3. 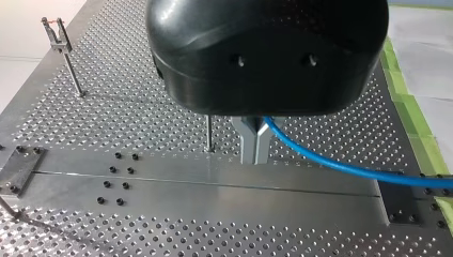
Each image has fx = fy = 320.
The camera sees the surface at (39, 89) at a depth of 0.685 m.
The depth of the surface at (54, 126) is 0.615 m.
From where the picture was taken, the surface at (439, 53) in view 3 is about 0.833 m away.
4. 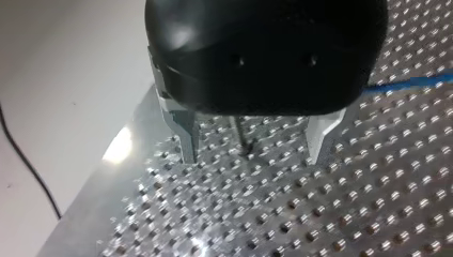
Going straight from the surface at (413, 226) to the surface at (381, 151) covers 0.064 m.
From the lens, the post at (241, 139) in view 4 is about 0.290 m away.
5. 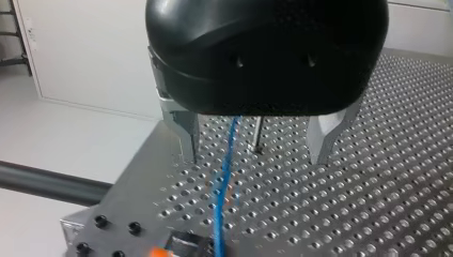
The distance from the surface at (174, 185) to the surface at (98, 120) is 1.418 m.
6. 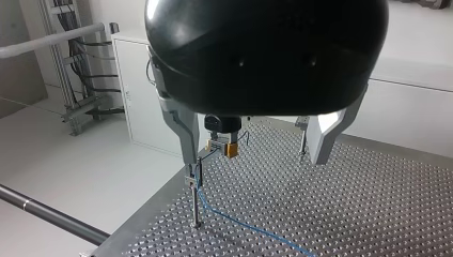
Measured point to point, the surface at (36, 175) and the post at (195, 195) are 1.658 m apart.
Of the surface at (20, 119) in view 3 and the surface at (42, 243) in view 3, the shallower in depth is the surface at (42, 243) in view 3.
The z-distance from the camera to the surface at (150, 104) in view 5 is 1.603 m.
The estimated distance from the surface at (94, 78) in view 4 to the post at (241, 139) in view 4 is 1.383 m.
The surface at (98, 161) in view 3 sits 0.564 m from the camera.
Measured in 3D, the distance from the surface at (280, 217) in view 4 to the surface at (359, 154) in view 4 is 0.086 m.
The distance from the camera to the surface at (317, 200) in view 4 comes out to 0.261 m.
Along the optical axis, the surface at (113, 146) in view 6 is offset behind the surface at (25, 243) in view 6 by 0.690 m.
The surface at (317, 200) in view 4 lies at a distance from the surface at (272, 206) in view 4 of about 0.036 m.
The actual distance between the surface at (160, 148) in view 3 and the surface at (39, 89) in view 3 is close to 0.314 m.
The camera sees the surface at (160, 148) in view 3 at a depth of 0.588 m.
